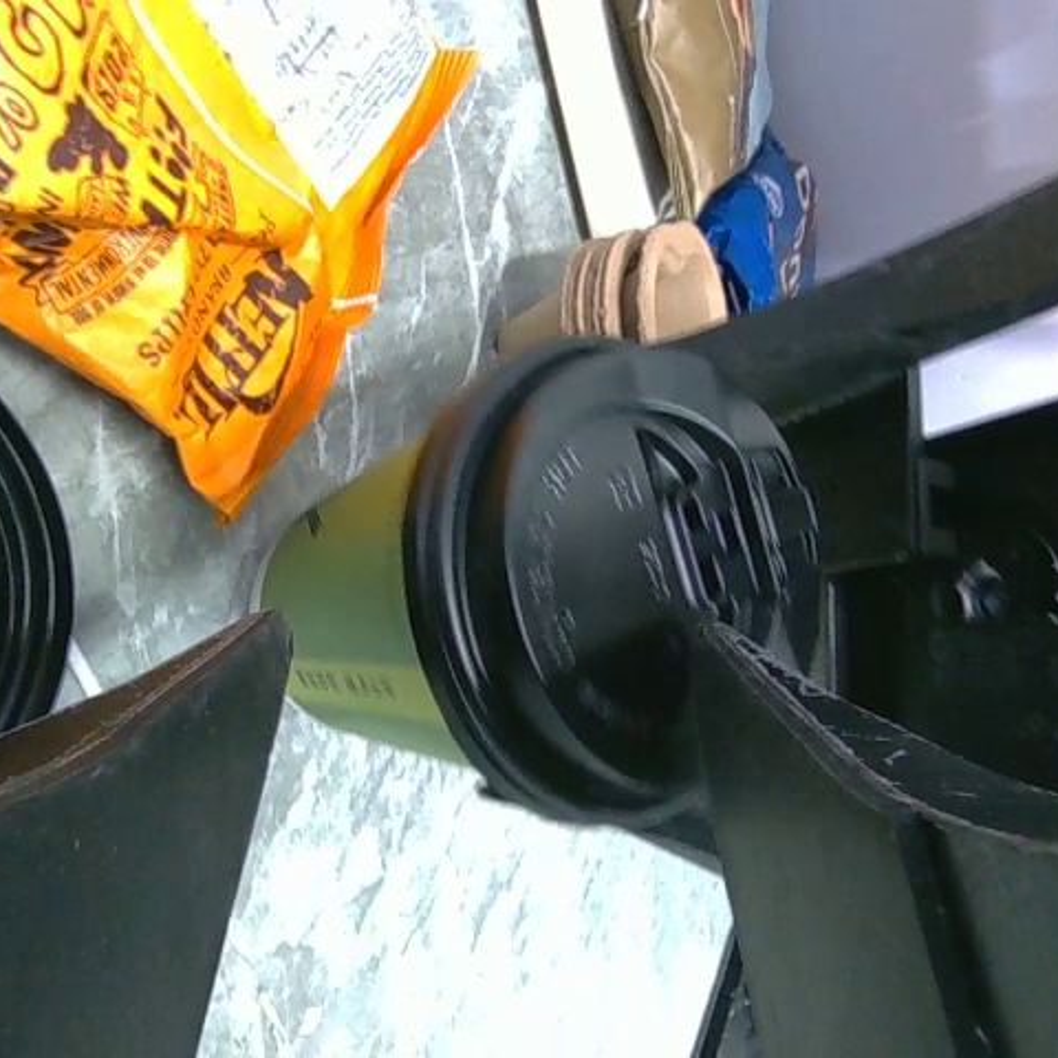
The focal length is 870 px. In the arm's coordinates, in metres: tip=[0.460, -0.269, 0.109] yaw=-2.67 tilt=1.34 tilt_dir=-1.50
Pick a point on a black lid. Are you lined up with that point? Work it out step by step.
Black lid: pixel (622, 497)
Going straight down, the gripper lands at: (485, 637)
Error right in the picture ≈ 0.006 m
Error up in the picture ≈ 0.023 m
Picture right, in the arm's axes = (cos(yaw), sin(yaw)) = (cos(-2.67), sin(-2.67)) = (-0.891, -0.454)
Picture up, in the arm's axes = (-sin(yaw), cos(yaw)) = (0.454, -0.891)
Move = error right · picture right + error up · picture up = 0.006 · (-0.891, -0.454) + 0.023 · (0.454, -0.891) = (0.005, -0.023) m
New position = tip + move = (0.460, -0.269) + (0.005, -0.023) = (0.465, -0.292) m
Length of the move = √(0.005² + (-0.023)²) = 0.024 m
Lined up (within 0.02 m)? 0.024 ≥ 0.02, so no
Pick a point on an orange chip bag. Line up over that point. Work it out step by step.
Orange chip bag: pixel (73, 159)
Going straight down, the gripper lands at: (485, 637)
Error right in the picture ≈ -0.057 m
Error up in the picture ≈ 0.076 m
Picture right, in the arm's axes = (cos(yaw), sin(yaw)) = (cos(-2.67), sin(-2.67)) = (-0.891, -0.454)
Picture up, in the arm's axes = (-sin(yaw), cos(yaw)) = (0.454, -0.891)
Move = error right · picture right + error up · picture up = -0.057 · (-0.891, -0.454) + 0.076 · (0.454, -0.891) = (0.085, -0.042) m
New position = tip + move = (0.460, -0.269) + (0.085, -0.042) = (0.545, -0.311) m
Length of the move = √(0.085² + (-0.042)²) = 0.095 m
Lined up already (within 0.02 m)? 0.095 ≥ 0.02, so no
